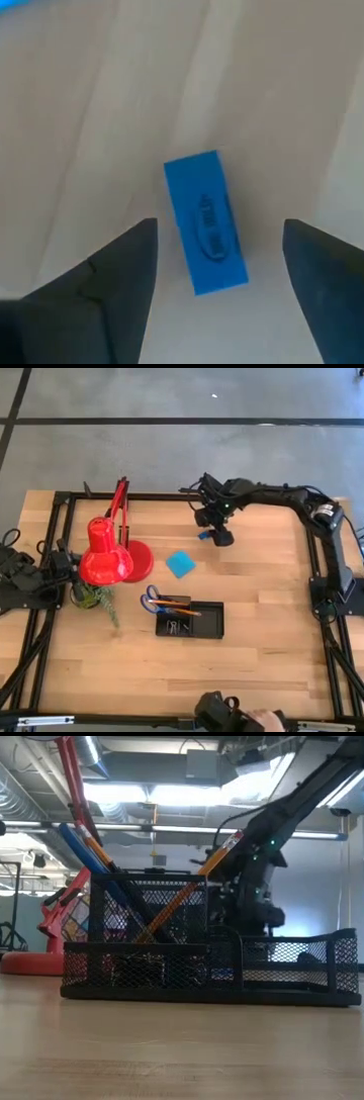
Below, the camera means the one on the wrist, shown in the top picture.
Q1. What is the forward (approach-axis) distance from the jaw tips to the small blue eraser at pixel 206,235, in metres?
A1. Moving straight along its axis, the tool tip reaches the level of the small blue eraser at pixel 206,235 after 0.01 metres.

